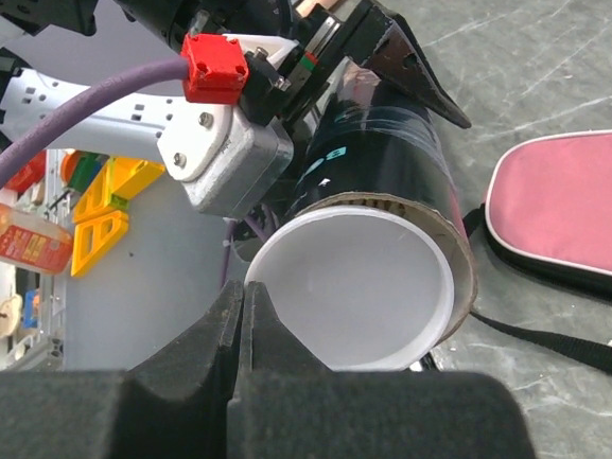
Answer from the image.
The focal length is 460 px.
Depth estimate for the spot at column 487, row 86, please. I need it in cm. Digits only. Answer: 44.0
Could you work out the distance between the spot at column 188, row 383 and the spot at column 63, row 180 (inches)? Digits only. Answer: 34.6
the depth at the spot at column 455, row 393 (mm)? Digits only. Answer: 33
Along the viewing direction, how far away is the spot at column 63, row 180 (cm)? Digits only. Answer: 82.0
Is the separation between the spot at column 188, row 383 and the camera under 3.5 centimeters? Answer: no
